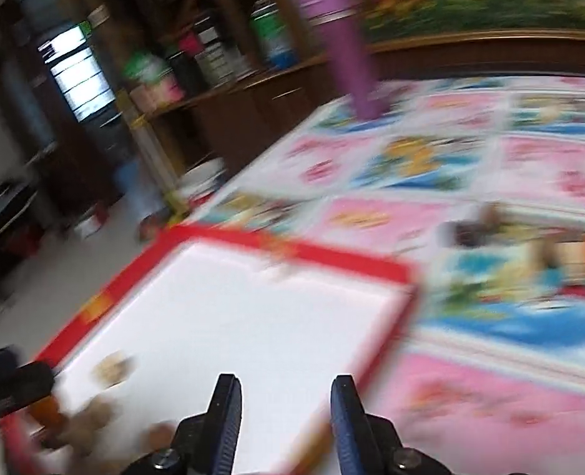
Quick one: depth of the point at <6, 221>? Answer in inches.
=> around 111.8 inches
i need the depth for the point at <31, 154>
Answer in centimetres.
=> around 392.7 centimetres
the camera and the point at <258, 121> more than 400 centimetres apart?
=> no
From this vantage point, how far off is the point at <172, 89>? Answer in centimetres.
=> around 175.7 centimetres
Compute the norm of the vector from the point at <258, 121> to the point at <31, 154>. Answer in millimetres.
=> around 3943 millimetres
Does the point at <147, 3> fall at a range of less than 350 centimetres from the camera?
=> yes
